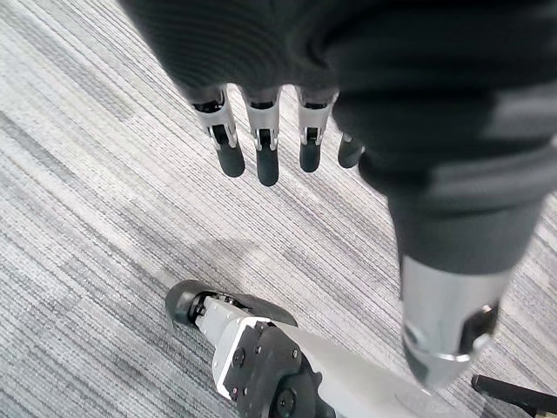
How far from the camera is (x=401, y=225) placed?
0.06m

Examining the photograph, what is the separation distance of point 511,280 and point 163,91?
2.430ft

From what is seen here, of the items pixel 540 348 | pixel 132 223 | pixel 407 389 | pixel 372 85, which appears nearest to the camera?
pixel 372 85

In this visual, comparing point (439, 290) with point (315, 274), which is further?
point (315, 274)

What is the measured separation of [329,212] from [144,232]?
0.996 ft

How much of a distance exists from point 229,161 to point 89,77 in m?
0.42

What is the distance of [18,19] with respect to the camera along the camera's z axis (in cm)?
39.9

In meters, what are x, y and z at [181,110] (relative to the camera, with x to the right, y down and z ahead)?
(-0.177, -0.180, 0.445)

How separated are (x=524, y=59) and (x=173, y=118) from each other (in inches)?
18.90

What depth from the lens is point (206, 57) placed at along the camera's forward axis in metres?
0.07

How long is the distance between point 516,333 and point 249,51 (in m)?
0.68

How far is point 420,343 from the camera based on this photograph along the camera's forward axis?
0.258 ft

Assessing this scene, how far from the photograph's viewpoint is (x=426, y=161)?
49 millimetres

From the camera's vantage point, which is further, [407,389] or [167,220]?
[167,220]

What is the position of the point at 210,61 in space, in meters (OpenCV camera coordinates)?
(-0.019, -0.039, 0.066)

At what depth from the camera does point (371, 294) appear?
1.489ft

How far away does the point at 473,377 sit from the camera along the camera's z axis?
0.46 m

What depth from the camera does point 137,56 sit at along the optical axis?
1.442ft

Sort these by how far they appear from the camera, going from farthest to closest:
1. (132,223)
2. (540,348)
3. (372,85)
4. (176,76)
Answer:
(540,348), (132,223), (176,76), (372,85)

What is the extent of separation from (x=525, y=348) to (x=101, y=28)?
951 mm

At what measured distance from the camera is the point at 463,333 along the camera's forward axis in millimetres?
69

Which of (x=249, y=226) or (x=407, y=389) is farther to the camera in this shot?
(x=249, y=226)

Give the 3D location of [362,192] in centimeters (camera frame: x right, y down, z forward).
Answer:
(14.5, -4.5, 49.6)
